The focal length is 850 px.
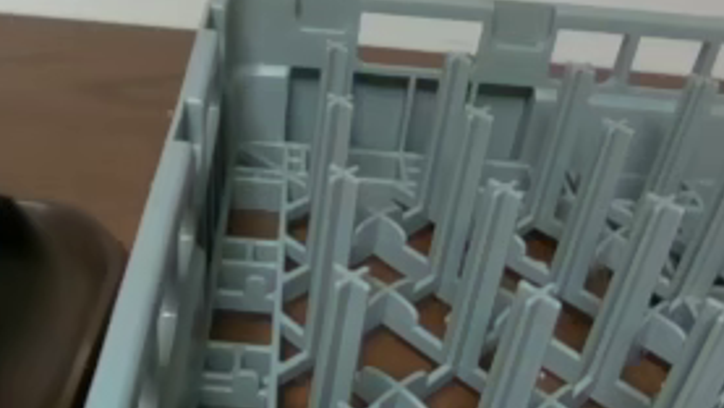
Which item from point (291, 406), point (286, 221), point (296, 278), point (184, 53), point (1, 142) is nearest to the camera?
point (291, 406)

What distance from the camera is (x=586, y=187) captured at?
357mm

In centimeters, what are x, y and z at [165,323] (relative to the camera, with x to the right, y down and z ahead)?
(-5.2, 3.1, 21.9)

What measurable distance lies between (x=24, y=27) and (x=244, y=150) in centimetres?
24.8

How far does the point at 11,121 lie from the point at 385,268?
0.232m

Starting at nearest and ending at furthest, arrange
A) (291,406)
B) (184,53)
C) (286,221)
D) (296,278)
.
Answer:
(291,406)
(296,278)
(286,221)
(184,53)

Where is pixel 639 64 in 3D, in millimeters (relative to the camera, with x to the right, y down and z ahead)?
(181, -93, 588)

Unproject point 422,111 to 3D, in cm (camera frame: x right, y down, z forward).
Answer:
(2.8, -4.6, 42.9)

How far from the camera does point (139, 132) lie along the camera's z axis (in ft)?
1.542

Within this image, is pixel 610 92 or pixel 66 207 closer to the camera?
pixel 66 207

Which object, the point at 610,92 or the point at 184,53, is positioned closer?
the point at 610,92

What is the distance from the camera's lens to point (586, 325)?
36.6 cm

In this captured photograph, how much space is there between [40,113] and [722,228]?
35.3 centimetres

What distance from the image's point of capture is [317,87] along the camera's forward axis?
1.375 ft

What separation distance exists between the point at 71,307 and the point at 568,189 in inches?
9.43

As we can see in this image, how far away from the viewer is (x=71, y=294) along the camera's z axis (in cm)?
34.1

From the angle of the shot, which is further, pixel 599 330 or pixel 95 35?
pixel 95 35

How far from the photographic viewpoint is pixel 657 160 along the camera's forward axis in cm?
40.6

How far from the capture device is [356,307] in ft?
0.771

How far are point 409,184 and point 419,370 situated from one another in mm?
119

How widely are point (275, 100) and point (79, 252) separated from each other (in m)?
0.122

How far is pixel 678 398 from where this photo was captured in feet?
0.849

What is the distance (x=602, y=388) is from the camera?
1.071 feet
